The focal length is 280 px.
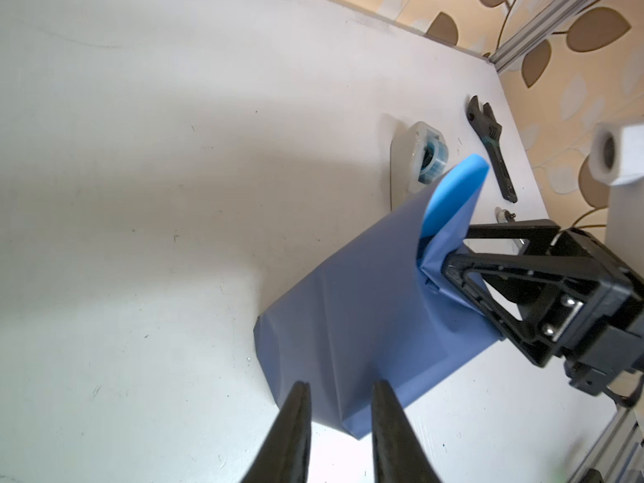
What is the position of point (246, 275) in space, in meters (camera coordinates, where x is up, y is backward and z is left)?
(-0.029, -0.258, 0.067)

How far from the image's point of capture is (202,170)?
0.868ft

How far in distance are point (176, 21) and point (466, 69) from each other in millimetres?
520

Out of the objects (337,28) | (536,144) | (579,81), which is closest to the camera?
(337,28)

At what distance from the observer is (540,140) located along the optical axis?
595 mm

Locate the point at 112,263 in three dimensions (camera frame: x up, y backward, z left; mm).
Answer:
(-15, -220, 153)

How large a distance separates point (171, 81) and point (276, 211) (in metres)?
0.148

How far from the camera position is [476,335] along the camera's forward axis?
0.567ft

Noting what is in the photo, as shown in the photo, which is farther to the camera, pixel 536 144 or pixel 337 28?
pixel 536 144

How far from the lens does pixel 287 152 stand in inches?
12.14

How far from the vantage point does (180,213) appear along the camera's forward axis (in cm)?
24.8

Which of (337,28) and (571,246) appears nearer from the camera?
(571,246)

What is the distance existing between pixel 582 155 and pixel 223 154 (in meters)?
0.690

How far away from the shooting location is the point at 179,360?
222 millimetres

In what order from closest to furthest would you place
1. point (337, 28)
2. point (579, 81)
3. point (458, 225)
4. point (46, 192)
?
point (458, 225) < point (46, 192) < point (337, 28) < point (579, 81)

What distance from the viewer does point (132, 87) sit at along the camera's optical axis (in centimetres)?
25.8

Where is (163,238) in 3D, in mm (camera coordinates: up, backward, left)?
(2, -238, 127)

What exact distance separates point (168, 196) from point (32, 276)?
0.315 ft

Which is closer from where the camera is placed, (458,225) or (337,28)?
(458,225)

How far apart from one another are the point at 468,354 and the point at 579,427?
459 mm

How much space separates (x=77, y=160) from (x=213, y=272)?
0.413ft

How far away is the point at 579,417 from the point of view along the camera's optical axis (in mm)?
419

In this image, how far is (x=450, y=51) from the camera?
1.737 ft
